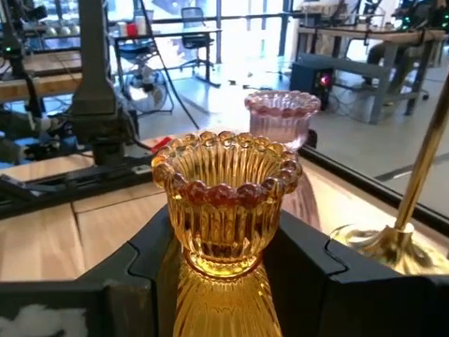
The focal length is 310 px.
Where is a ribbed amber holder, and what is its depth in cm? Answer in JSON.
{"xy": [227, 174], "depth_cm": 9.6}
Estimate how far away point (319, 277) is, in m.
0.07
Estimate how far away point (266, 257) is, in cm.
9.4
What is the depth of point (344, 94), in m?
3.39
